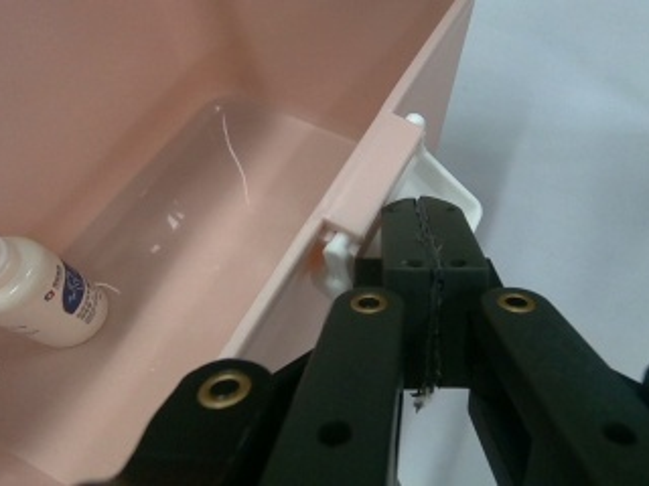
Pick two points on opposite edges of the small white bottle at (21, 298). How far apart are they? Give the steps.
True size ~ 3.1 cm
Opposite edges: (10, 328), (42, 248)
Size in pixels = sqrt((42 - 10)**2 + (328 - 248)**2) = 86 px
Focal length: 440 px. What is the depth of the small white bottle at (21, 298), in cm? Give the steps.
Distance from the camera = focal length * true size / size in pixels = 440 * 3.1 / 86 = 15.9 cm
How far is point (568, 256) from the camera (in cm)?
23.4
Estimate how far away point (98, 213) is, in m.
0.224
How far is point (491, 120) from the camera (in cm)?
27.9
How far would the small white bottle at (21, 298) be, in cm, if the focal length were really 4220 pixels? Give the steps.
Distance from the camera = focal length * true size / size in pixels = 4220 * 3.1 / 86 = 152.1 cm
